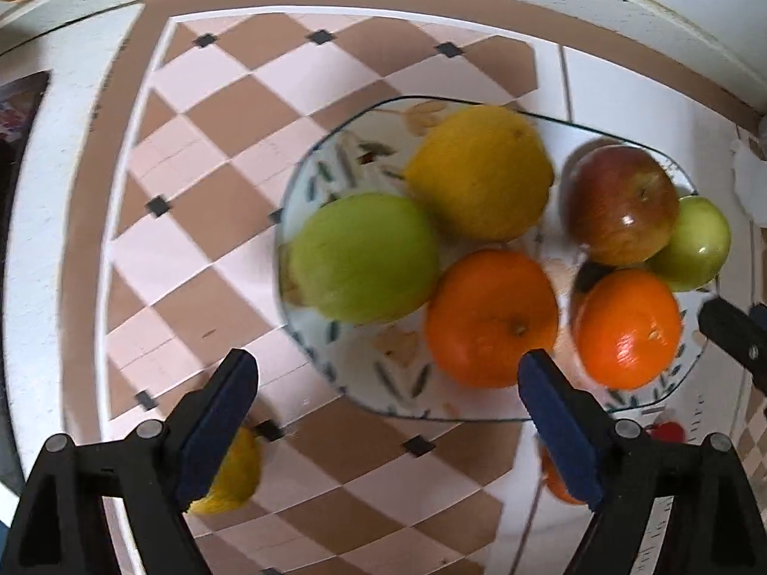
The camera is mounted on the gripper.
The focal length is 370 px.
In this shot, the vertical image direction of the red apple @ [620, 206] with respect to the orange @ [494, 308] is up.
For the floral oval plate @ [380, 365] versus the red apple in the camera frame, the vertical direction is down.
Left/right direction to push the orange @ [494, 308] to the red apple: right.
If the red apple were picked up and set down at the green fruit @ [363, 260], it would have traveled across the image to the left.
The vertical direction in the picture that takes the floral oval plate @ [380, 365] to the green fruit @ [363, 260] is up.
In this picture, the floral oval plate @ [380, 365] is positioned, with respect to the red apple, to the left.
